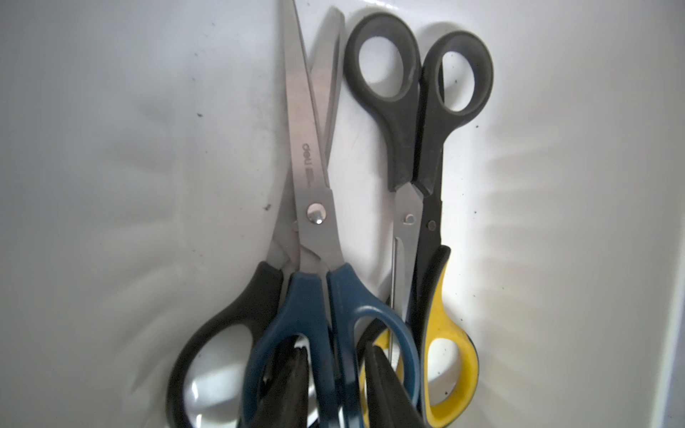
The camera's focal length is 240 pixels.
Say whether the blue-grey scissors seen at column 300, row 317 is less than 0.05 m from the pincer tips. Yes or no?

Yes

